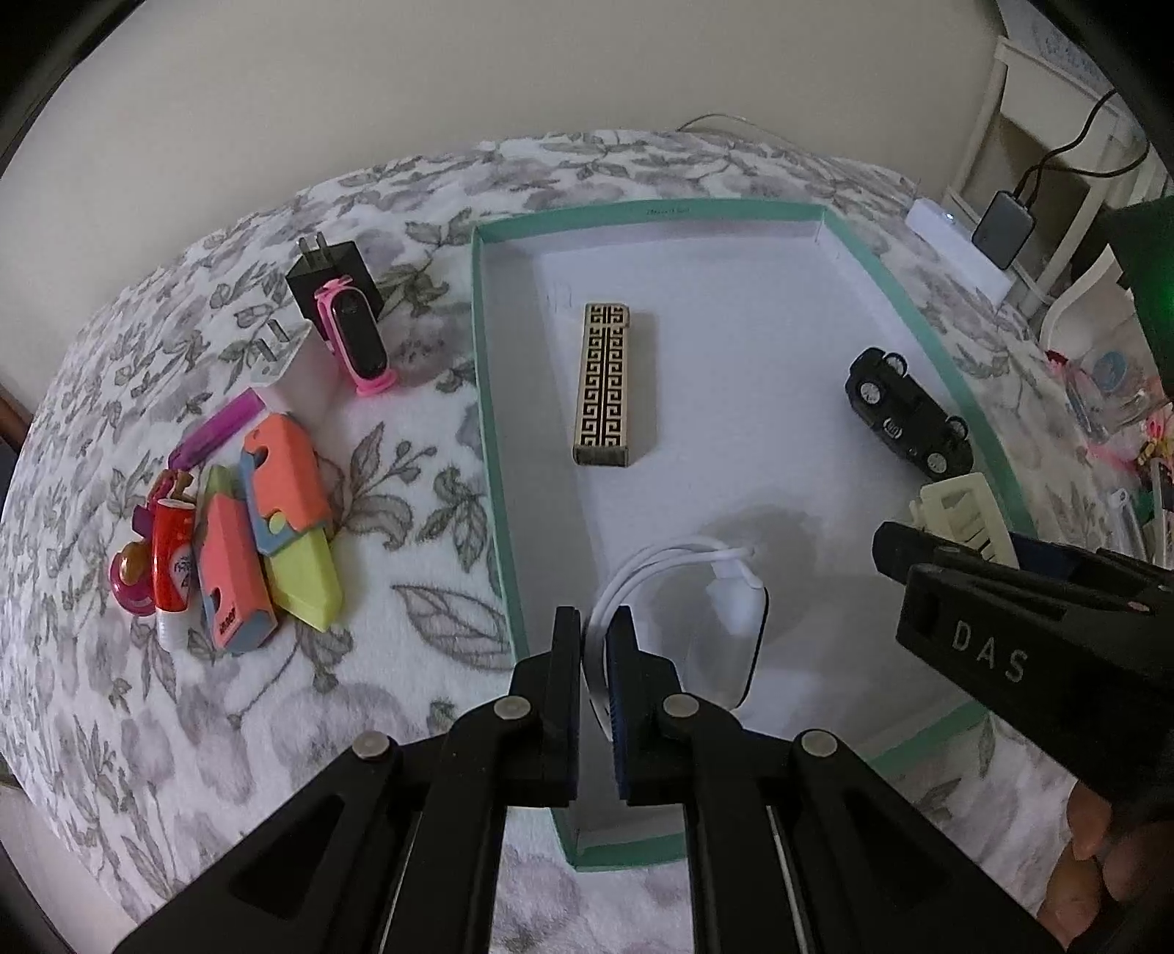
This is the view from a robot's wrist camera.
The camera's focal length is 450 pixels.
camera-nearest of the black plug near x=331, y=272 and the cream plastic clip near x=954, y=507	cream plastic clip
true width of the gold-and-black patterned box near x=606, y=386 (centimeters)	2.0
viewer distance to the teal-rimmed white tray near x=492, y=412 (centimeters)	18.1
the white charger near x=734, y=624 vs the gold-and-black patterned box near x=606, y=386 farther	gold-and-black patterned box
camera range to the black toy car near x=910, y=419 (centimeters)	16.0
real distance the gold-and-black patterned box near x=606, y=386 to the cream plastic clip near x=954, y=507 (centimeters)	15.2
